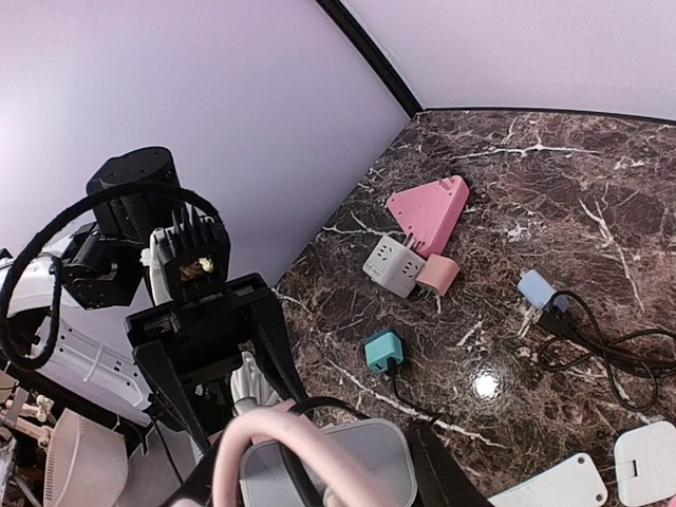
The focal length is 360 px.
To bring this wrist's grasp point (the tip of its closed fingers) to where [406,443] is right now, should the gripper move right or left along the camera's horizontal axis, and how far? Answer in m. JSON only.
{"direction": "right", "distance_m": 0.019}

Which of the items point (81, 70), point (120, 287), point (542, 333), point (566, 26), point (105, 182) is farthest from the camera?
point (81, 70)

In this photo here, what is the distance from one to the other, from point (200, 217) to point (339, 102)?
65.4 centimetres

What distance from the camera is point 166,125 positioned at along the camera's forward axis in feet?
1.93

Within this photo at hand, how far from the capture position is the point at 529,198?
16.87 inches

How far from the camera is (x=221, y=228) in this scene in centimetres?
16.6

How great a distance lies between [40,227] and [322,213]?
1.896ft

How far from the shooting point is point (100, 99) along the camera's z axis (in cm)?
51.5

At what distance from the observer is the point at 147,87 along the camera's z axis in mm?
550

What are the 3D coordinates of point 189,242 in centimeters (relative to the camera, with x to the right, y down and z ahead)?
(-6.3, -0.5, 15.8)

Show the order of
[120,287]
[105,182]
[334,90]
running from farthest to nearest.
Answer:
[334,90], [120,287], [105,182]

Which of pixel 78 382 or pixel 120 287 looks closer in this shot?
pixel 120 287

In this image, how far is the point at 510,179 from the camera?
0.47 metres

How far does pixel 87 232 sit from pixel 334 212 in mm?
511

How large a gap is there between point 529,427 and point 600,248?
0.674 feet

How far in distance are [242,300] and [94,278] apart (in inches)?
5.83

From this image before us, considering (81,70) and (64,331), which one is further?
(81,70)

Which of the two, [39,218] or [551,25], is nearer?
[551,25]

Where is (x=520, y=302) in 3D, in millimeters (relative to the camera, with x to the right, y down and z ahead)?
(212, 53, 359)

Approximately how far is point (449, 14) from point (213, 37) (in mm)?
431

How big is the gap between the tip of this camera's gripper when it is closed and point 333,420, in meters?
0.37

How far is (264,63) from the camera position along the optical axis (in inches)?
25.25

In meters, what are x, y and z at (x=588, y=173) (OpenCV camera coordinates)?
(0.337, -0.104, 0.377)

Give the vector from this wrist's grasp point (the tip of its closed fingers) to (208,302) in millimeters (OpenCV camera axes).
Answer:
(-78, -21, 131)

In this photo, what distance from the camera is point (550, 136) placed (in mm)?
456

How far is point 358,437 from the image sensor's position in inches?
3.25

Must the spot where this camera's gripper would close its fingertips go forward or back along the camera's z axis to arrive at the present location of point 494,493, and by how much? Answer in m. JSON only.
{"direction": "back", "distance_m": 0.037}
